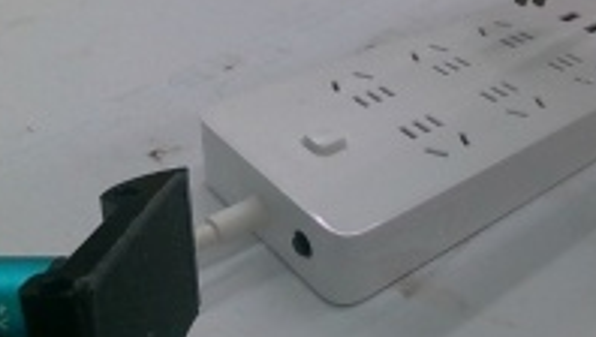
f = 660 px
Now find how far the surface at [281, 154] is from the surface at [266, 34]. [inches] About 6.2 in
Now find how far the surface at [257, 224] is from the surface at [344, 97]. [inches] About 2.4 in
Now find how far the surface at [377, 4] is from the surface at [109, 55]. [inches] About 6.2 in
